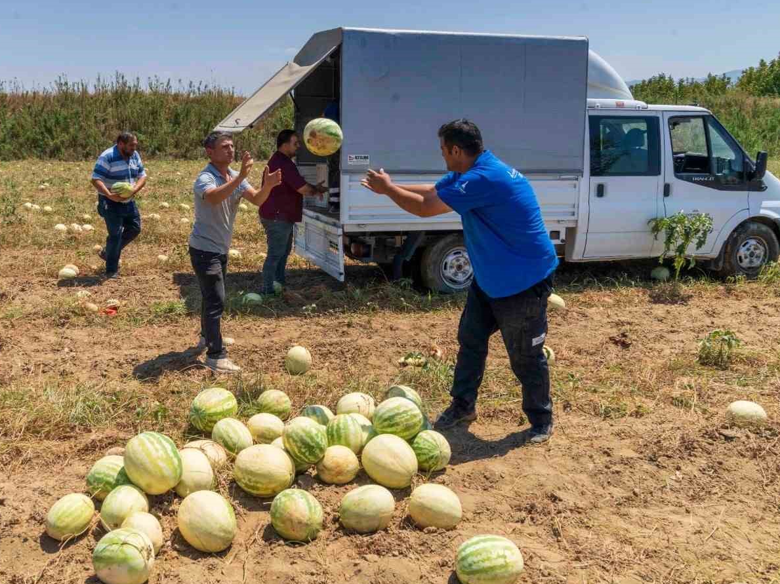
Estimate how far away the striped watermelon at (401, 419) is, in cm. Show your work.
Edge pixels: (371, 419), (425, 419)
Real span ~ 34.1 cm
Span in pixels = 425 - 371 = 54 px
Focal length ~ 710 px
Depth = focal length * real span / span in pixels = 710 * 34.1 / 54 = 448.4 cm
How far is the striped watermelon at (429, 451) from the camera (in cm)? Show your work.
Edge pixels: (431, 429), (431, 473)
Real span ~ 27.4 cm
Span in pixels = 473 - 429 = 44 px
Depth = focal length * real span / span in pixels = 710 * 27.4 / 44 = 442.1 cm
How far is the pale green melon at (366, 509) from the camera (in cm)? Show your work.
Edge pixels: (338, 509), (395, 509)
Real span ~ 30.9 cm
Span in pixels = 395 - 338 = 57 px
Depth = focal length * real span / span in pixels = 710 * 30.9 / 57 = 384.9 cm
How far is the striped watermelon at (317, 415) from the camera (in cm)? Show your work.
Edge pixels: (304, 407), (332, 420)
Real span ~ 20.6 cm
Span in pixels = sqrt((332 - 304)**2 + (420 - 407)**2) = 31 px
Depth = focal length * real span / span in pixels = 710 * 20.6 / 31 = 471.8 cm
